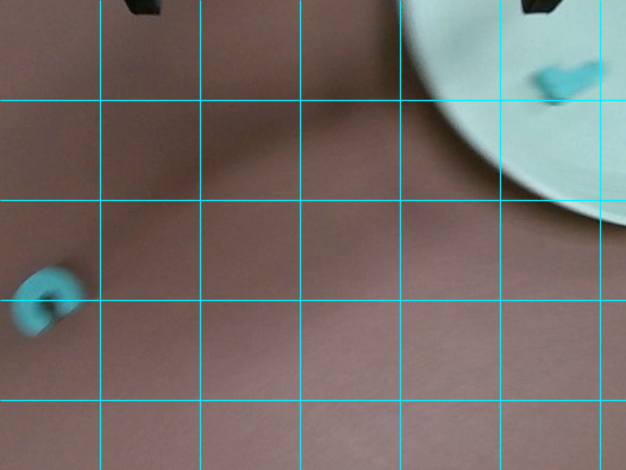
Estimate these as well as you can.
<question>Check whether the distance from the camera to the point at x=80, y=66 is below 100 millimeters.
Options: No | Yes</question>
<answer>No</answer>
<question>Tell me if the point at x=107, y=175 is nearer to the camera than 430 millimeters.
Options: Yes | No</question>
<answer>Yes</answer>
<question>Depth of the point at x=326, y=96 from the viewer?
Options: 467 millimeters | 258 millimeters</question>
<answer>258 millimeters</answer>
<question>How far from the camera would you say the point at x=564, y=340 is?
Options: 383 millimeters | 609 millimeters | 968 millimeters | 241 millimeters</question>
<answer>241 millimeters</answer>
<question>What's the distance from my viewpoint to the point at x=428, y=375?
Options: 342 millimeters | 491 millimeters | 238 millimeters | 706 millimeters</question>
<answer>238 millimeters</answer>
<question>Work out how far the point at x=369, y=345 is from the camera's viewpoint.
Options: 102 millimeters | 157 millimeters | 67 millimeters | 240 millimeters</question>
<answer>240 millimeters</answer>
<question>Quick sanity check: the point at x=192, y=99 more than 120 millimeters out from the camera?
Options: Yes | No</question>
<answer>Yes</answer>
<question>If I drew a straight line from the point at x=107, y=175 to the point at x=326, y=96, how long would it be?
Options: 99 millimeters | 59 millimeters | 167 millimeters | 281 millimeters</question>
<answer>99 millimeters</answer>
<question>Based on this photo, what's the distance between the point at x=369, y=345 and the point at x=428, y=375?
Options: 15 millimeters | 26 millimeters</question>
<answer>26 millimeters</answer>
